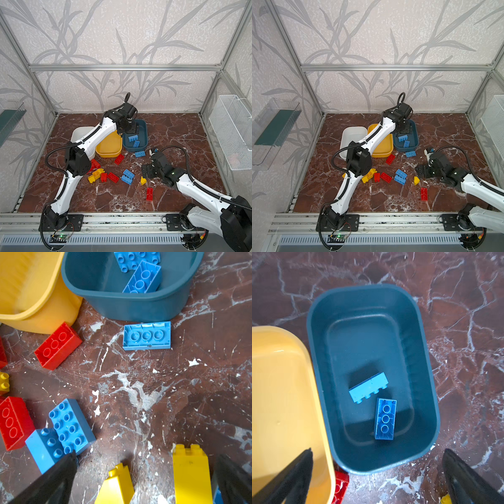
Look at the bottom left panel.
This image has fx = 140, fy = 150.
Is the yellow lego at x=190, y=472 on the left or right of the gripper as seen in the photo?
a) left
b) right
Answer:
b)
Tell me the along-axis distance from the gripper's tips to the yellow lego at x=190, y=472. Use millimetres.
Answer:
18 millimetres.
